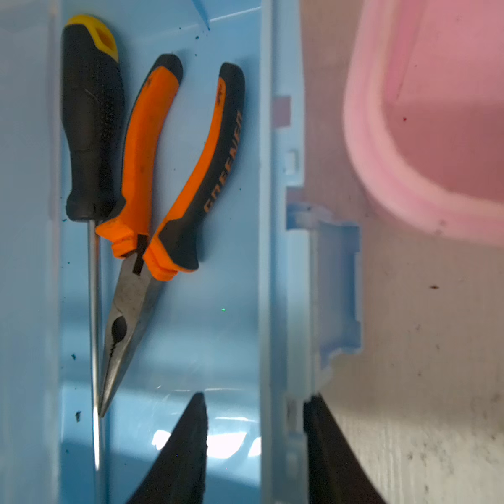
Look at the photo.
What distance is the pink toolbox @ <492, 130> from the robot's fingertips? About 135 millimeters
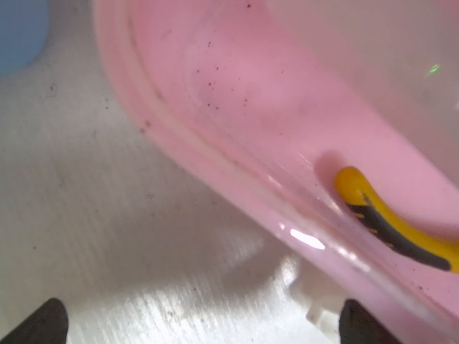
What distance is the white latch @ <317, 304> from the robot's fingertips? About 59 millimeters
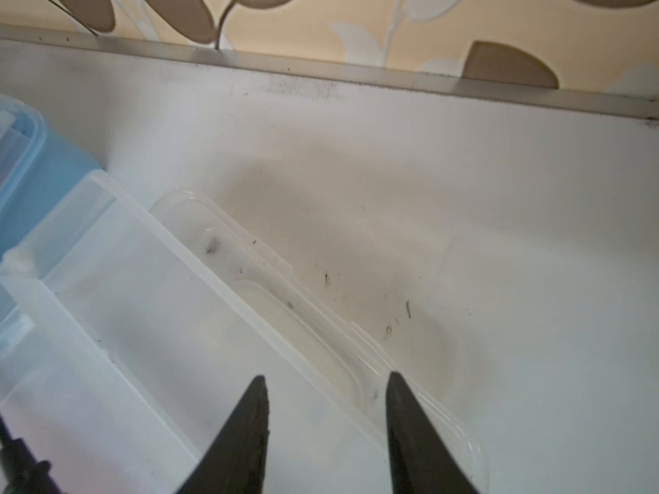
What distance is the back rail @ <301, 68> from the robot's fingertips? About 306 millimeters
